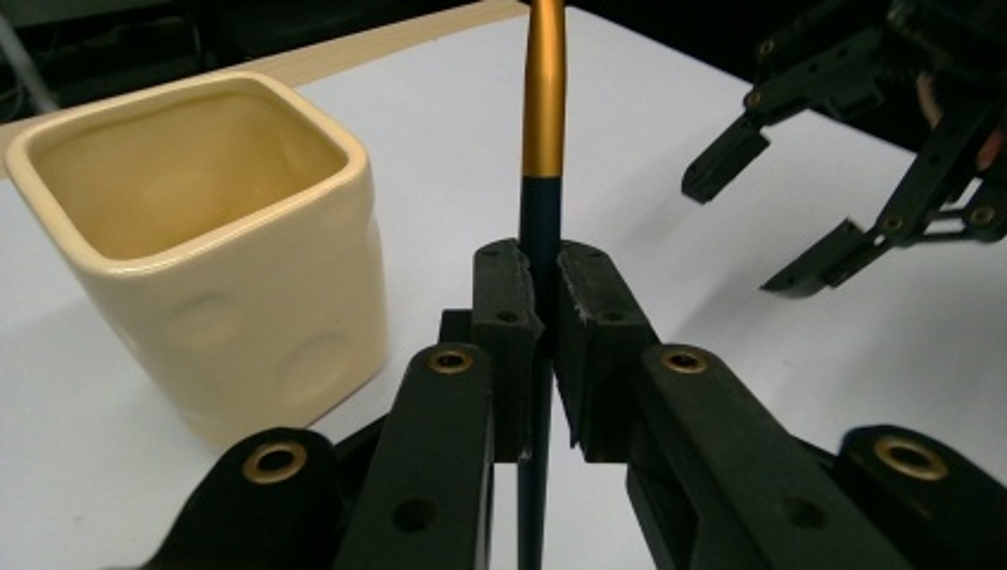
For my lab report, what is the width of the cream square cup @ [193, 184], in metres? About 0.082m
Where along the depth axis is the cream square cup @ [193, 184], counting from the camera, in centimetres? About 19.5cm
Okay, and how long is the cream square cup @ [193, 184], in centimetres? About 12.9cm
